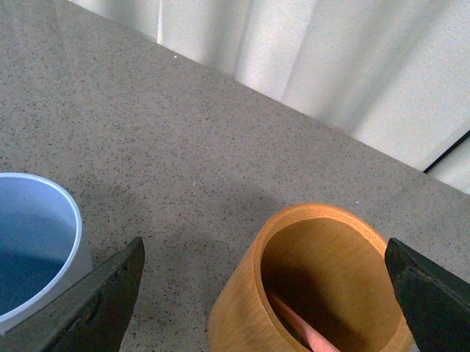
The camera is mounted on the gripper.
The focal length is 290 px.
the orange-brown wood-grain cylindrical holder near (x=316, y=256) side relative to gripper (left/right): Right.
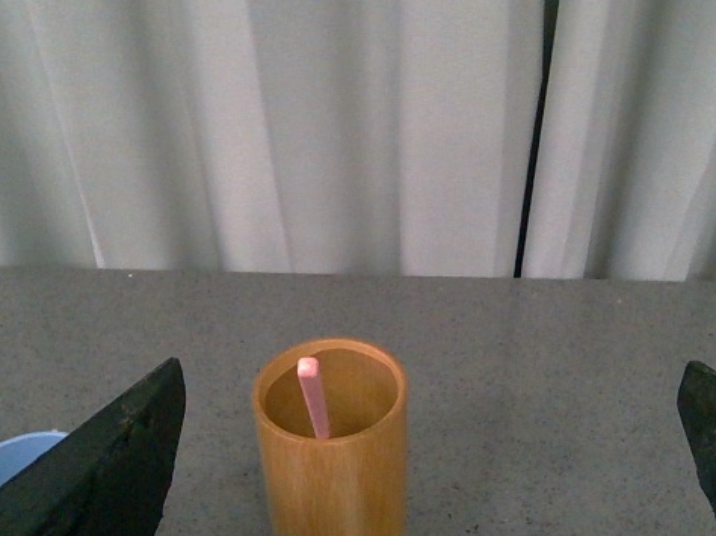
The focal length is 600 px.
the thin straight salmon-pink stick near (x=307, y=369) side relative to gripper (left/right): Left.
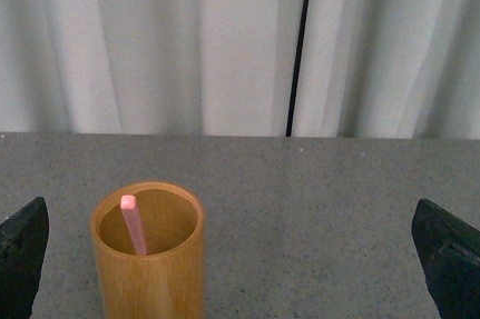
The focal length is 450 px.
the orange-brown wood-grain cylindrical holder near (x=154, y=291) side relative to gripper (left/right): Left.
